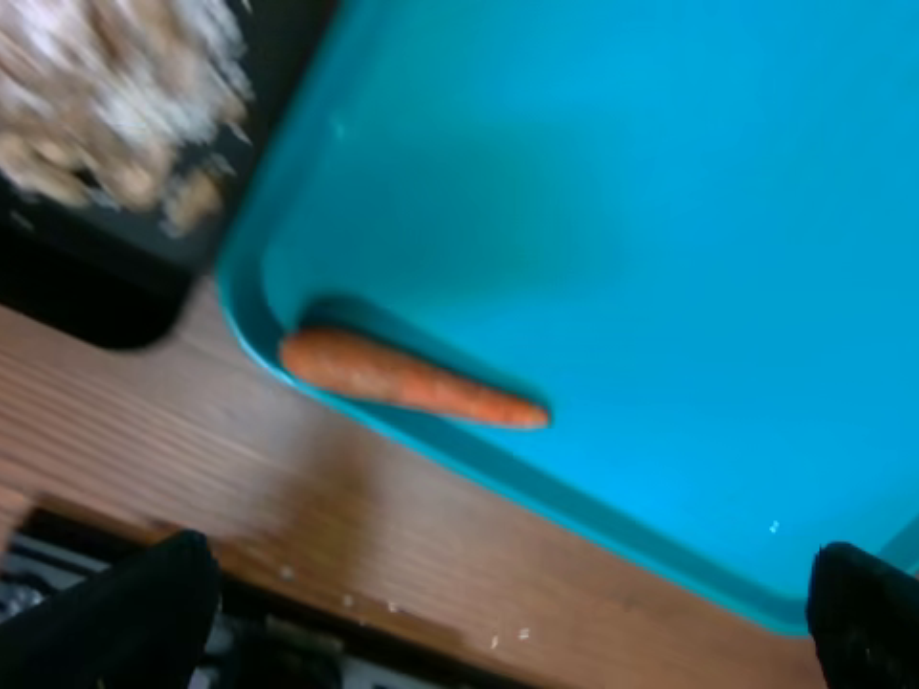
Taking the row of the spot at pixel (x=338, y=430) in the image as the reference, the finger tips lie below it.
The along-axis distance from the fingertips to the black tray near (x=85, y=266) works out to 0.179m.
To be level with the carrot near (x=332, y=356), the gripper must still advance 0.162m.
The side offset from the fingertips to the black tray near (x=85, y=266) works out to 0.182m to the left.
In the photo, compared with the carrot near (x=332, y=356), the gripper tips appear lower.
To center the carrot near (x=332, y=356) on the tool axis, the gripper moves 0.076m to the left and 0.047m down.
